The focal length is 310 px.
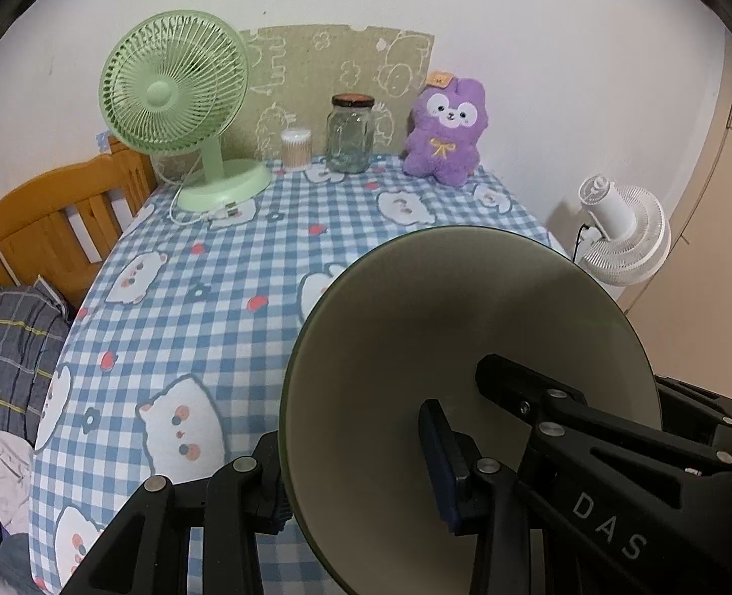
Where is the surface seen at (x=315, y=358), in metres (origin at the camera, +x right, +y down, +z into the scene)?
(-0.013, 0.016, 0.079)

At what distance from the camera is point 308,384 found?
76 millimetres

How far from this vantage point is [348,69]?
17.94 inches

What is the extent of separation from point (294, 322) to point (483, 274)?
215 millimetres

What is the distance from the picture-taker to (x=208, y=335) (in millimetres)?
273

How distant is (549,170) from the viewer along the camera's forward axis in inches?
25.63

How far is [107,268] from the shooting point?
33.1 cm

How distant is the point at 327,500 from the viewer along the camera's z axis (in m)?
0.07

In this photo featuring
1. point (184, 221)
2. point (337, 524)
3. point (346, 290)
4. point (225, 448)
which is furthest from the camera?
point (184, 221)

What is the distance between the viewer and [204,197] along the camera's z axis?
0.43 metres

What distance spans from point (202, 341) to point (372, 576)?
268mm

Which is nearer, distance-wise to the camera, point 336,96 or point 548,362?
point 548,362

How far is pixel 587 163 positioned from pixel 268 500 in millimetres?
948

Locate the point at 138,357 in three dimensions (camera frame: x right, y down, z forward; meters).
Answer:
(-0.228, 0.054, 0.246)

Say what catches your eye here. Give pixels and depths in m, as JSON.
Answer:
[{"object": "green fan", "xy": [177, 102], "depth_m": 0.268}, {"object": "checked tablecloth", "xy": [222, 294], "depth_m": 0.310}]

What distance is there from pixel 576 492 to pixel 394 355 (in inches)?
3.07

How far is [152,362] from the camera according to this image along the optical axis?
0.25 m

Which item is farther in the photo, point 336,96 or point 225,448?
point 336,96
